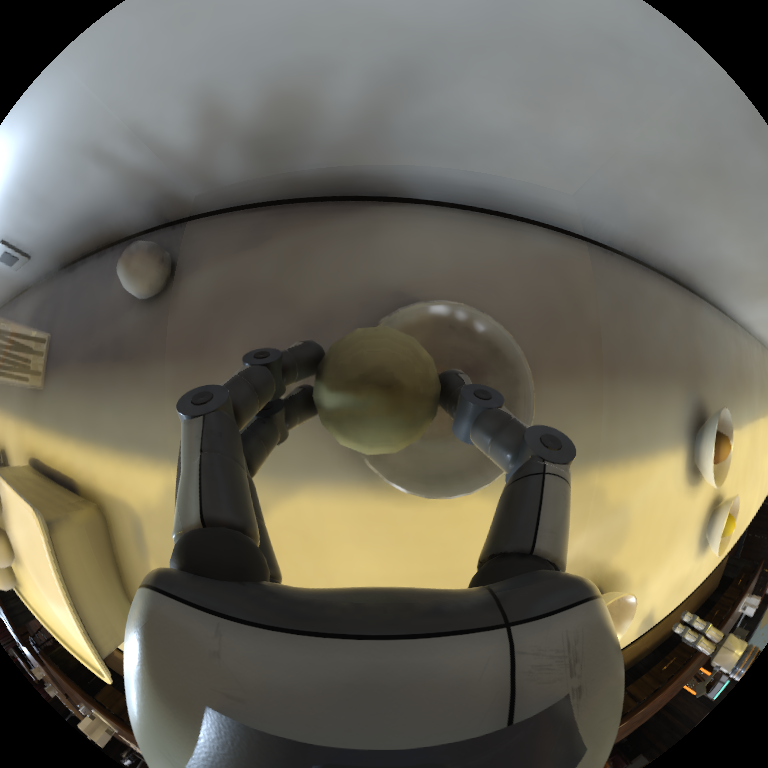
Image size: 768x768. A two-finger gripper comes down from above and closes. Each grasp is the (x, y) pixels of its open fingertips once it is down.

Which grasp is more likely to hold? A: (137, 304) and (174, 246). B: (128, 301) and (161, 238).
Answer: B

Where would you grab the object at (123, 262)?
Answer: [[127, 297], [162, 241]]

